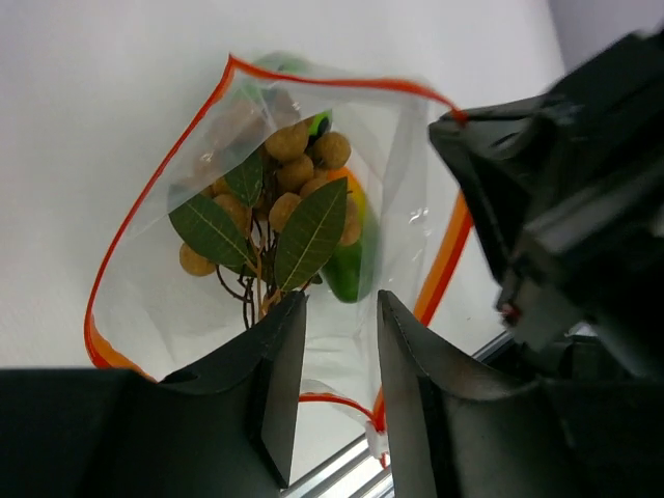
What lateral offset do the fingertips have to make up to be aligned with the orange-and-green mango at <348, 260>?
0.006 m to the right
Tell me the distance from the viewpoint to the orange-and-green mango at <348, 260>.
approximately 0.314 m
